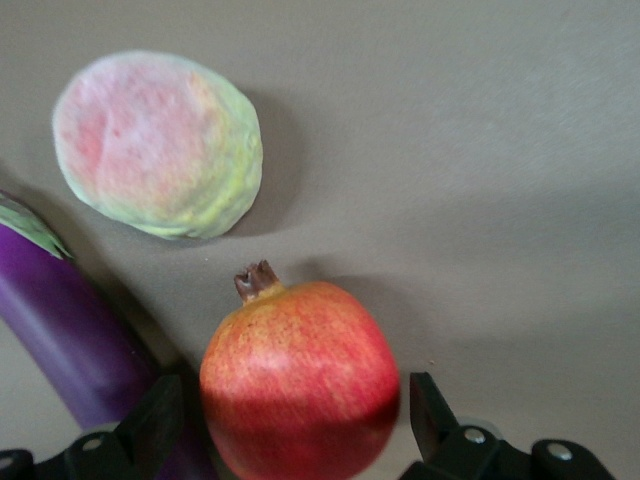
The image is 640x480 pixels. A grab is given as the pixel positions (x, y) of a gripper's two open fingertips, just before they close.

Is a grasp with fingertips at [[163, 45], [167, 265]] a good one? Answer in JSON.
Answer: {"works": true}

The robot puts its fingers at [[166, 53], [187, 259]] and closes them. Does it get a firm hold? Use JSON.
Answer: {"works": true}

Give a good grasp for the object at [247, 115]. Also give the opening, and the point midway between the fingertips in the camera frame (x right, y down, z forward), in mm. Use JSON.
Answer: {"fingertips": [[153, 254], [204, 46]], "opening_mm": 86, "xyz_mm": [-58, -36, 155]}

